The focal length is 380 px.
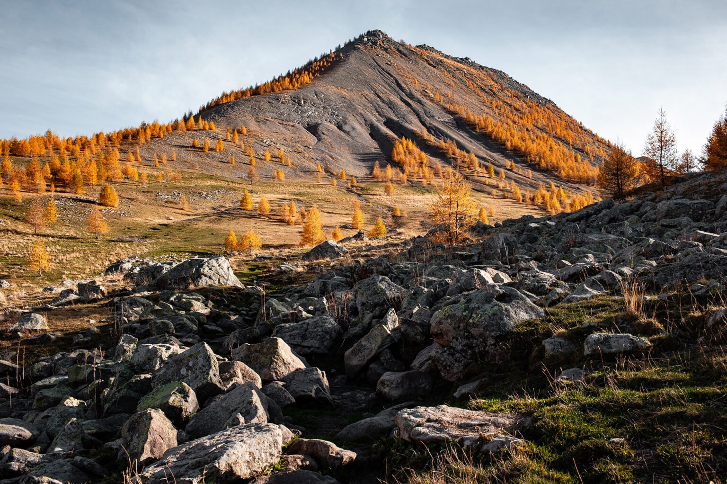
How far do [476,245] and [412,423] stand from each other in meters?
24.2

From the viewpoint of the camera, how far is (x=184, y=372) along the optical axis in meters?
10.4

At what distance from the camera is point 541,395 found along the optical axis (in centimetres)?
752

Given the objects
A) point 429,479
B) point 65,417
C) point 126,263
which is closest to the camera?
point 429,479

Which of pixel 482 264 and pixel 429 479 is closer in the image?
pixel 429 479

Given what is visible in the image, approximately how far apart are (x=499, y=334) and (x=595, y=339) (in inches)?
91.7

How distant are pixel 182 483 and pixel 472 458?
171 inches

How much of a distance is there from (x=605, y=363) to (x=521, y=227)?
26.2m

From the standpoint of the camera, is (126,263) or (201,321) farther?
(126,263)

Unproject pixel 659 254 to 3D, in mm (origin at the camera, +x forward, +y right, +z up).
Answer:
(14625, 11460, -468)

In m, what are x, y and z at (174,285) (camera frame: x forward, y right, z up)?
(26.78, -13.39, -3.07)

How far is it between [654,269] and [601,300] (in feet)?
10.1

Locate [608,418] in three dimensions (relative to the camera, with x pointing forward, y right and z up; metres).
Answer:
(5.70, 3.71, -2.67)

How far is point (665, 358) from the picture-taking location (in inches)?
290

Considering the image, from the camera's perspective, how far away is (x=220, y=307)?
22703 mm

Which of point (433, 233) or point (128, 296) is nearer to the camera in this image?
point (128, 296)

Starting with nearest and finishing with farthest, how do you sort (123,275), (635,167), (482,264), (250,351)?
1. (250,351)
2. (482,264)
3. (123,275)
4. (635,167)

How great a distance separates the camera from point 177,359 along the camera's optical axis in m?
10.8

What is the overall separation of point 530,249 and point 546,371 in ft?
53.2

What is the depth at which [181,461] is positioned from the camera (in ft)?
20.4

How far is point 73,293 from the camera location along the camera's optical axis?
27.3 meters

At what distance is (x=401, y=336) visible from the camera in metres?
12.9

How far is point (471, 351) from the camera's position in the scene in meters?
10.3
